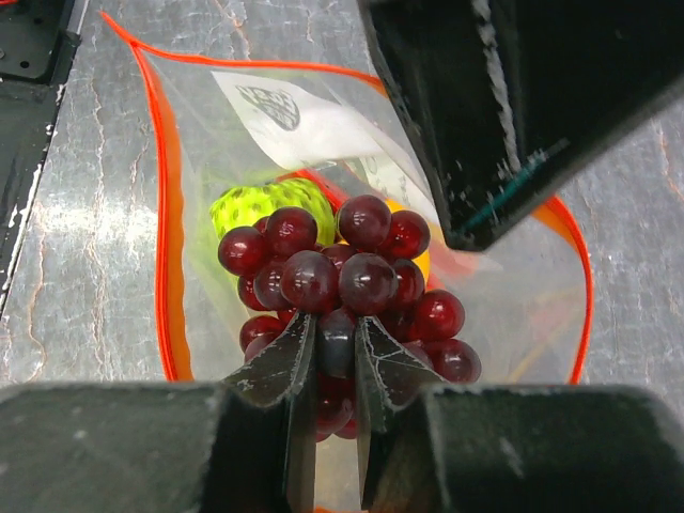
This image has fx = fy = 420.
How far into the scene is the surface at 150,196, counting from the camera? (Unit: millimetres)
324

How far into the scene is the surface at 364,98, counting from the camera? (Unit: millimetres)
383

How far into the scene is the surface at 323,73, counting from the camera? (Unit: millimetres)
379

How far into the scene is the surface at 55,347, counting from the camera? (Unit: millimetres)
289

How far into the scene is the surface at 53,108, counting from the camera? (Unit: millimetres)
322

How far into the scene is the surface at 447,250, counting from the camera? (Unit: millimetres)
370

